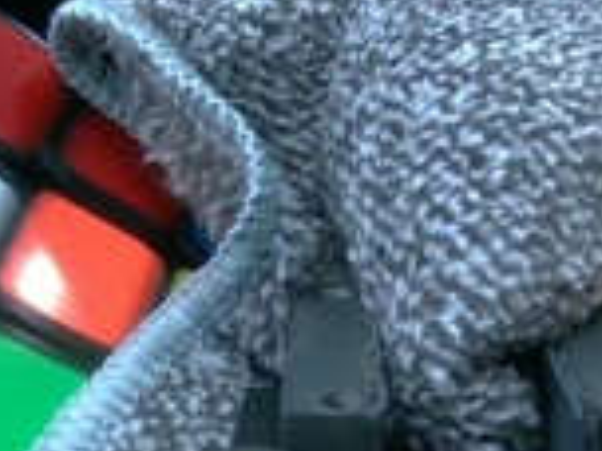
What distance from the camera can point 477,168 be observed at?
86 mm

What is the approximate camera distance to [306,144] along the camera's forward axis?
10.2cm

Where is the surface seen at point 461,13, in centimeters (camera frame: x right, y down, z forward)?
(1.8, -2.3, 9.6)

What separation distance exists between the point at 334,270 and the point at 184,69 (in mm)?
31

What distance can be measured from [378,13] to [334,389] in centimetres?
4.6

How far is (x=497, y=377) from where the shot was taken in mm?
82

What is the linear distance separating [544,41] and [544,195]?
19mm

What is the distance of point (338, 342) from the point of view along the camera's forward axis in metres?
0.084

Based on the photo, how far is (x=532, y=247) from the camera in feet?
0.266

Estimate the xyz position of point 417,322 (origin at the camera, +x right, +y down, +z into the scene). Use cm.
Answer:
(1.2, 1.0, 8.3)

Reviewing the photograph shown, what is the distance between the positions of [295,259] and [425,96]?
2.3 cm

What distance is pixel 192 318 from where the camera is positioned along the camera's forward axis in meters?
0.096

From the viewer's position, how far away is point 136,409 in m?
0.089

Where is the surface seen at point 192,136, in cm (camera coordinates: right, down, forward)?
(-1.3, -1.1, 10.9)

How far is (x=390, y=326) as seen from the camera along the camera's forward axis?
8.5 cm

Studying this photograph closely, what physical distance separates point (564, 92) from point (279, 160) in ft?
0.111

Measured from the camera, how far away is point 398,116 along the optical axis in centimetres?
9.2
